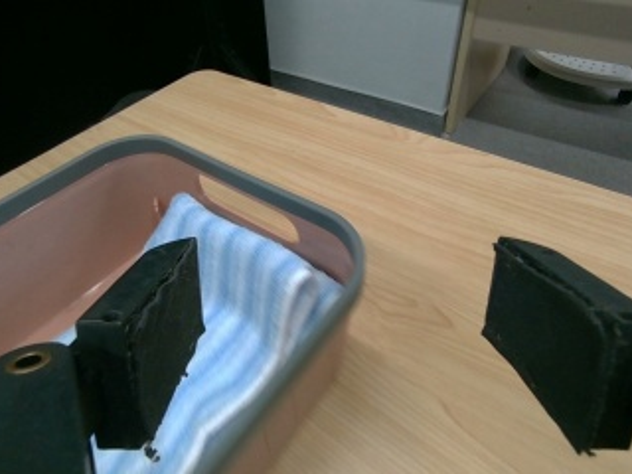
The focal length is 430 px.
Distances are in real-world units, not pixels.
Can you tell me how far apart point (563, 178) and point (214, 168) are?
287mm

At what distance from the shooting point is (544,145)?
137.3 centimetres

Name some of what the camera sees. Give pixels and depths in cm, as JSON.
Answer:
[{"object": "towel", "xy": [257, 287], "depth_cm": 21.4}]

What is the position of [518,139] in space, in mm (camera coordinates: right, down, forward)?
(658, -318, 1403)

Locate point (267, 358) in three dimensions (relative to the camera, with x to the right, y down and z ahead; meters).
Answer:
(-0.024, 0.060, 0.211)

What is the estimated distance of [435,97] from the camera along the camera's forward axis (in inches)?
54.42

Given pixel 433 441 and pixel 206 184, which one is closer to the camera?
pixel 433 441

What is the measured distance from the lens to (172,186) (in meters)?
0.285

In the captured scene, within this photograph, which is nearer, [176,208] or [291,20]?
[176,208]

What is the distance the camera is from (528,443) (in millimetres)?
217

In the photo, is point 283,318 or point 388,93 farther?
point 388,93

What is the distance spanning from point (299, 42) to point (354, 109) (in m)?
0.302

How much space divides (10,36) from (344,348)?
1.268 meters

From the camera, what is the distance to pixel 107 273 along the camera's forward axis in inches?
11.88

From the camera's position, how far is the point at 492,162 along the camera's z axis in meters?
0.379

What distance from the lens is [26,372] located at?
0.196 ft

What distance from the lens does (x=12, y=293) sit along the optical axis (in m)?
0.253

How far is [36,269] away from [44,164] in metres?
0.199
